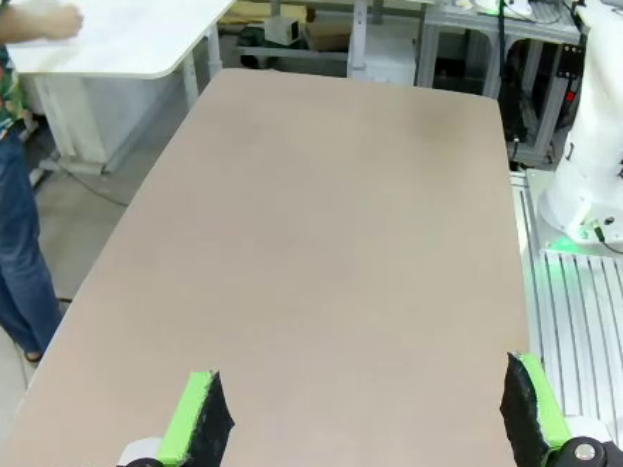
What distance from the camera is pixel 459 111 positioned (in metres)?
0.969

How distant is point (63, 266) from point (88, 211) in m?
0.326

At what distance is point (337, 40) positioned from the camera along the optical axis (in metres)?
2.370

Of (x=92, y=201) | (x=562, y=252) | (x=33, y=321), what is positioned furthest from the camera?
(x=92, y=201)

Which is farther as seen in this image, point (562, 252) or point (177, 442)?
point (562, 252)

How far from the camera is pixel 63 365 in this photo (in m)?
0.582

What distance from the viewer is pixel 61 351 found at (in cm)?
59.8

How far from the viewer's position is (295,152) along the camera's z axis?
87.6 cm

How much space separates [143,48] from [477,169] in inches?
34.29

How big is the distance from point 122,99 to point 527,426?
2.510m

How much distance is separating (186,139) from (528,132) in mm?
1871

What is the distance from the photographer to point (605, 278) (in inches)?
33.58

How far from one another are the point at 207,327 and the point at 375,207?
0.314 meters

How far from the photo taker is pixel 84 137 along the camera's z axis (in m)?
2.218

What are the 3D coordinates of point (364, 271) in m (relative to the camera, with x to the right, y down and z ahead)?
(0.072, 0.051, 0.692)

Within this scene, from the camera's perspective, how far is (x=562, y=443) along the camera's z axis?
9.1 centimetres

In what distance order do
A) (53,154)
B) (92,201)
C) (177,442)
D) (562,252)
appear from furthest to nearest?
(53,154) > (92,201) > (562,252) > (177,442)

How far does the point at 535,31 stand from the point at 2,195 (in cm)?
185.6

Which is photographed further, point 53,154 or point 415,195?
point 53,154

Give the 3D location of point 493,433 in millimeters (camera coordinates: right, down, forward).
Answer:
(203, 225, 524)

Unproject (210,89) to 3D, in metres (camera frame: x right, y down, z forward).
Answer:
(-0.210, -0.298, 1.027)

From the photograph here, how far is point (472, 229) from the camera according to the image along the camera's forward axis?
0.745 m

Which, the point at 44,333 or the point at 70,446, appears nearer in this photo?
the point at 70,446
